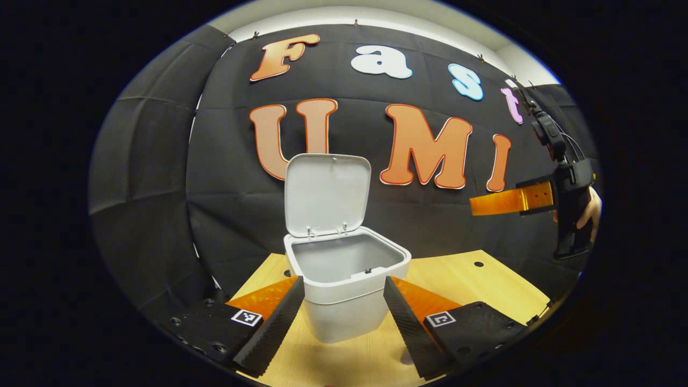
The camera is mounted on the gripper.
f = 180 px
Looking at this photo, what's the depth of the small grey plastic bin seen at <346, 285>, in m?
The depth is 0.219 m.
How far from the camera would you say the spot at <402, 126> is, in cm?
Roughly 50.9 cm from the viewpoint.
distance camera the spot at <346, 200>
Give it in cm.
Roughly 42.1 cm from the viewpoint.
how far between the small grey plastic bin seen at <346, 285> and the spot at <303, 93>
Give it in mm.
631 mm or so.
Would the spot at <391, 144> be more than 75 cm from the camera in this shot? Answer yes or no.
no
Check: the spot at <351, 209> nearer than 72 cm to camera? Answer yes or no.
yes
